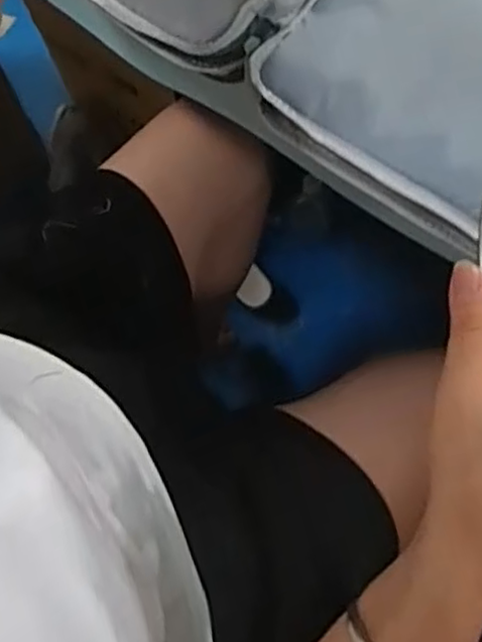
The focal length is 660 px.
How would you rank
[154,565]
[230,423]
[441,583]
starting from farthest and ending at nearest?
[230,423], [154,565], [441,583]

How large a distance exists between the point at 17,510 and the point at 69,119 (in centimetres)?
82.4

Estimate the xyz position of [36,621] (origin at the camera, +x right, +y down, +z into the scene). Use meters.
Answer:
(-0.072, 0.100, 0.279)

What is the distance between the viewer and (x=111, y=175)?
0.62m

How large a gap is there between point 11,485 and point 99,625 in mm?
64

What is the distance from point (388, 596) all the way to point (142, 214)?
38.2 cm

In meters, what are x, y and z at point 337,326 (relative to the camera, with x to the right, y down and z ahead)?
(0.160, -0.006, 1.100)

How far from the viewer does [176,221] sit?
62.6cm

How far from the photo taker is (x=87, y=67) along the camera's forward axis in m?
0.85

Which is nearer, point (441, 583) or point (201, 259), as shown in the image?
point (441, 583)

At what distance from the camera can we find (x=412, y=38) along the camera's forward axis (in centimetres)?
40.9

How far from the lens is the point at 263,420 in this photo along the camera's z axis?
23.59 inches

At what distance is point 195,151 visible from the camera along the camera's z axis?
642 millimetres

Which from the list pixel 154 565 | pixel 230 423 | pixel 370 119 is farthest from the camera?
pixel 230 423

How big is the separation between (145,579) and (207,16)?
1.128 feet

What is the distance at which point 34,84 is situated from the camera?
1207mm

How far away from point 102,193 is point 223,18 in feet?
0.77

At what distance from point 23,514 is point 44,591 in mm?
30

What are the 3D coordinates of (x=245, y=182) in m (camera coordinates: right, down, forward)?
(0.005, -0.149, 0.671)

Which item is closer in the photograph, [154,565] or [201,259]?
[154,565]

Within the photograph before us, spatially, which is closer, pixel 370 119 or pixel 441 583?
pixel 441 583

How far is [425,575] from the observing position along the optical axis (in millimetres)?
304

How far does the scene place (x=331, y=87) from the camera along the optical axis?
39.2cm
